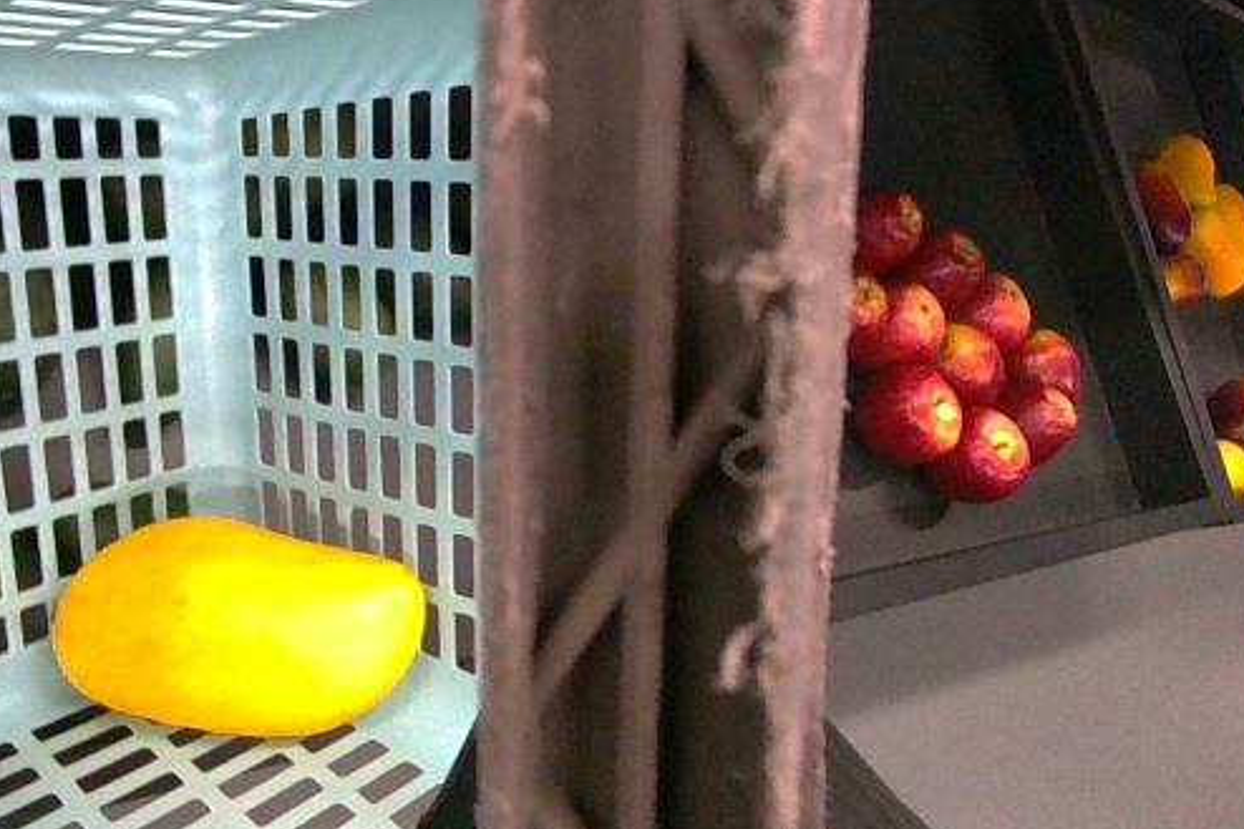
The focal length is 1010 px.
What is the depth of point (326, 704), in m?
0.291
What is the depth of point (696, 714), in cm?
5.2
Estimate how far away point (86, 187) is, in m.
0.323
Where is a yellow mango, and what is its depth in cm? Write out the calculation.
Position in the image: (240, 628)
Edges: (63, 594), (411, 664)
Apparent span = √((411 − 63)² + (664 − 594)²) = 355 px
Physical span ≈ 10.8 cm
Depth = focal length × physical span / apparent span = 1010 × 10.8 / 355 = 30.7 cm
